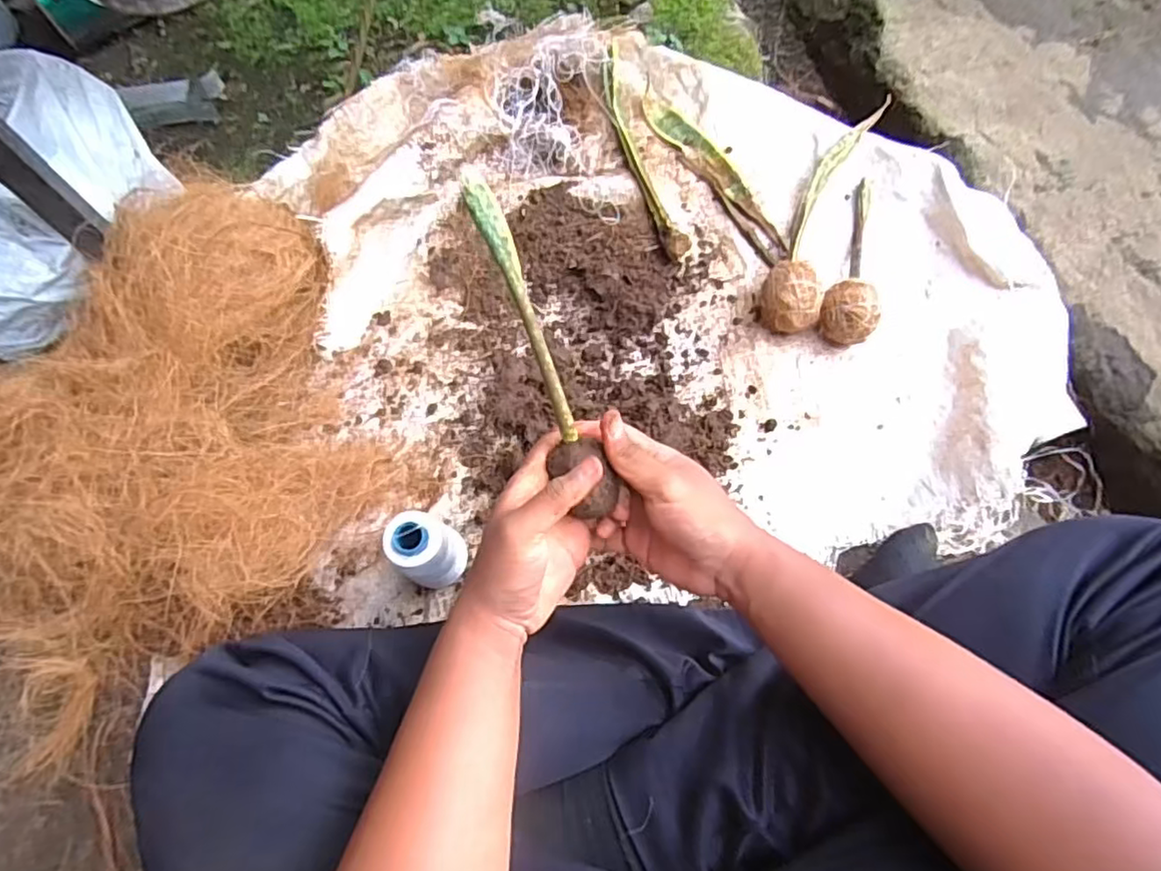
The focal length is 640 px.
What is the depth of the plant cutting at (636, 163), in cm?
73.9
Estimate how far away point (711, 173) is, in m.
0.73
